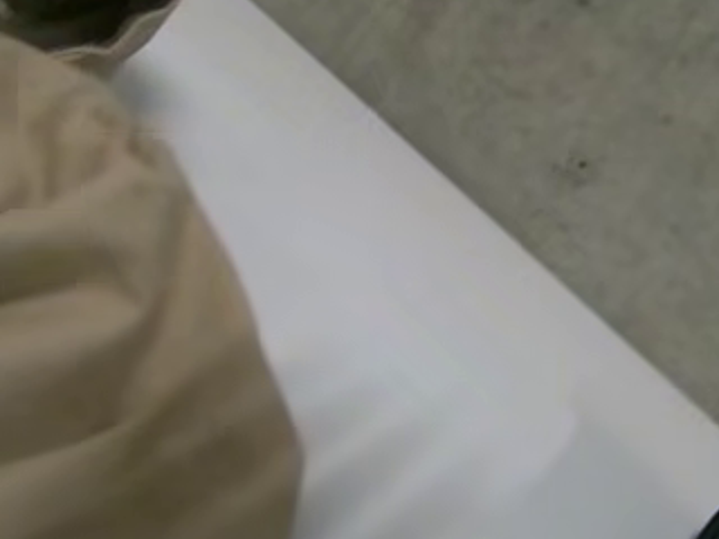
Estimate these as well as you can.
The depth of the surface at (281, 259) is 426 mm.
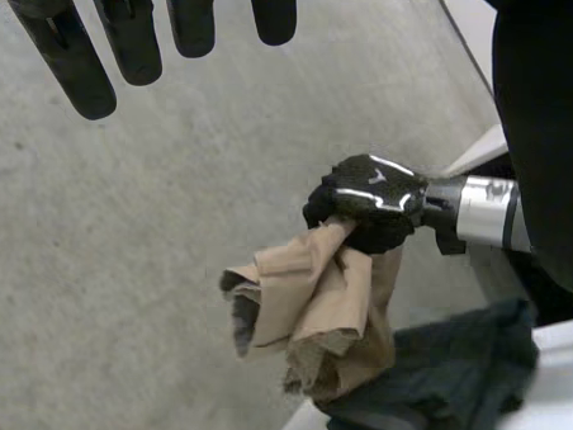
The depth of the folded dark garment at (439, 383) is 517 mm.
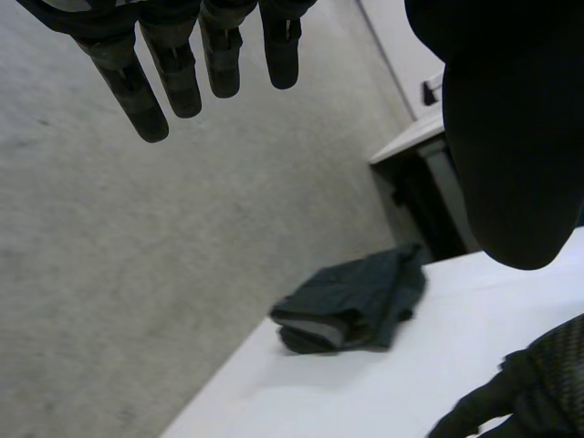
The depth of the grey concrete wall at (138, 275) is 699 mm.
